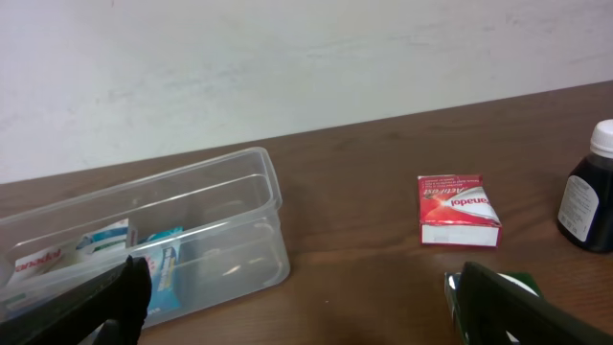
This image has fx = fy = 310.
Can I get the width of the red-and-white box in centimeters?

6.6 centimeters.

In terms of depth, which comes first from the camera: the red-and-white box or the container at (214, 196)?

The red-and-white box.

